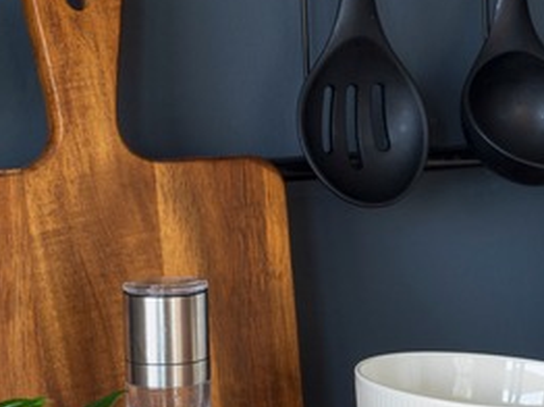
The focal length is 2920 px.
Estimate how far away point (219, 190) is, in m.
1.608
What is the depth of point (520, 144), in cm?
169.8
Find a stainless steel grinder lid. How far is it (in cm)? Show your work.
Pixel: (167, 333)
Edges: (165, 279), (169, 387)
Size in the image = √((169 - 165)² + (387 - 279)²) = 108 px
Real size ≈ 5.5 cm
Distance = focal length · real size / size in the image = 2920 · 5.5 / 108 = 148.7 cm
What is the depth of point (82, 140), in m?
1.560
